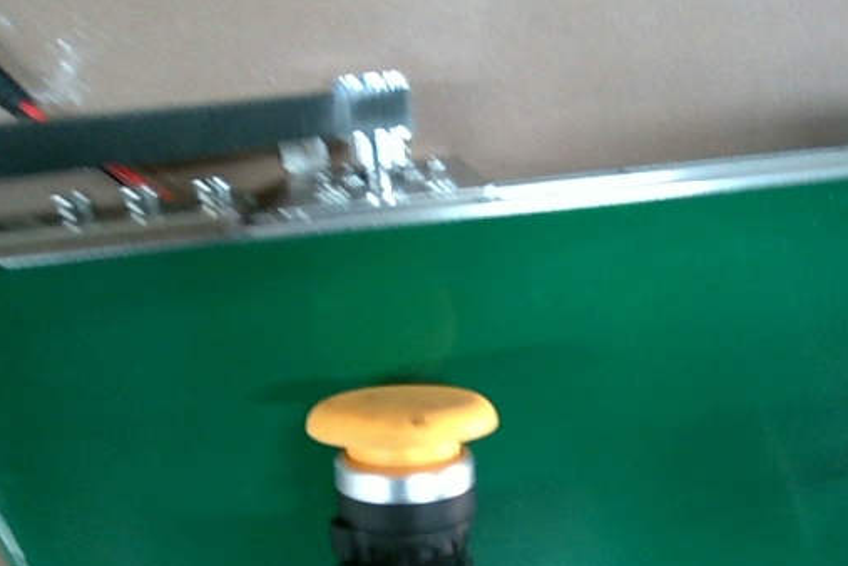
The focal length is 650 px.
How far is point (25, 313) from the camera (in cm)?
13.5
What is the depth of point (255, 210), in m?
0.141
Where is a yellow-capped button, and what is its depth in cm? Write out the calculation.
Pixel: (402, 427)
Edges: (306, 427), (495, 427)
Span in the image = 495 - 306 = 189 px
Actual span ≈ 3.9 cm
Distance from the camera = focal length · actual span / span in the image = 650 · 3.9 / 189 = 13.4 cm
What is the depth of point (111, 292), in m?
0.136
